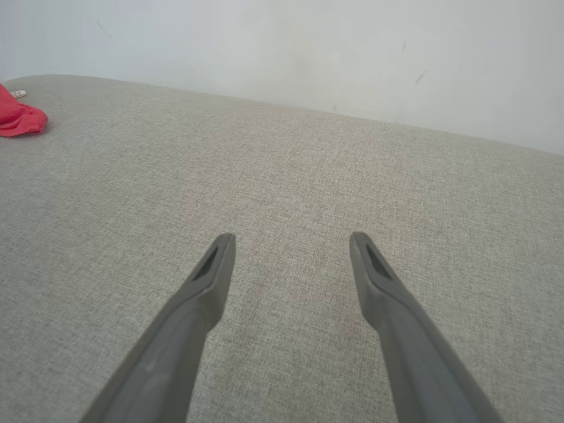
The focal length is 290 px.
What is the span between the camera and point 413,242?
0.546ft

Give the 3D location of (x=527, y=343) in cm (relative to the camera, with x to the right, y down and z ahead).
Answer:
(11.6, 6.3, 12.5)

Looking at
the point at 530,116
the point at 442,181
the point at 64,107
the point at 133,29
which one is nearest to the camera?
the point at 442,181

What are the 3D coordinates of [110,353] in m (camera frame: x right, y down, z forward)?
(-0.079, 0.066, 0.135)

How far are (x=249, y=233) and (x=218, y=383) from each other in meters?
0.080

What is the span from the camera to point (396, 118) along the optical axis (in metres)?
0.428

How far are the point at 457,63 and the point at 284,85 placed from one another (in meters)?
0.251

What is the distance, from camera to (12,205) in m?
0.206

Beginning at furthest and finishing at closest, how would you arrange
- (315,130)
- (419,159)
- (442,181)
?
(315,130), (419,159), (442,181)

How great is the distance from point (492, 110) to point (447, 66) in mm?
88

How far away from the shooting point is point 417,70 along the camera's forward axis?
0.372 metres

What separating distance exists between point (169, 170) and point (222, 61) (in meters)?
0.333

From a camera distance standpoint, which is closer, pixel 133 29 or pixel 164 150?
pixel 164 150

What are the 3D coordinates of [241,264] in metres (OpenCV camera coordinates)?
(-0.023, 0.029, 0.162)

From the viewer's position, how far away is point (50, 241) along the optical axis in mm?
180

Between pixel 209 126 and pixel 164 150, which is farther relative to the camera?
pixel 209 126

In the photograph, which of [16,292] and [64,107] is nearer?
[16,292]

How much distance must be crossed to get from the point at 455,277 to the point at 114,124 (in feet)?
1.013

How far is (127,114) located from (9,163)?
4.15 inches

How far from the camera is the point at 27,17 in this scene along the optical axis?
1.904 feet

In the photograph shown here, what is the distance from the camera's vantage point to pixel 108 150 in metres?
0.246

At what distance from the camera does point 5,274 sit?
167 mm

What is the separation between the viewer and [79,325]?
0.145 metres
